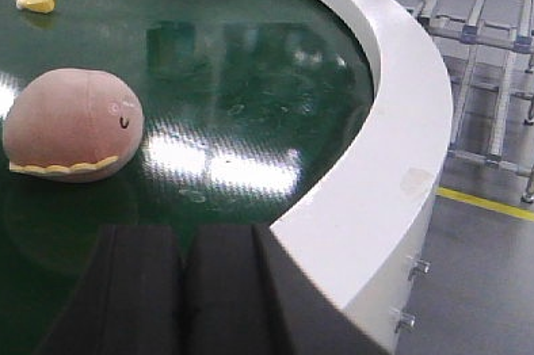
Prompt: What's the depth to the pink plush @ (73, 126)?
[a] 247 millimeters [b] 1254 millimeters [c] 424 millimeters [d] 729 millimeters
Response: c

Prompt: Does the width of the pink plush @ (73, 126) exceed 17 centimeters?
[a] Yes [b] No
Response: b

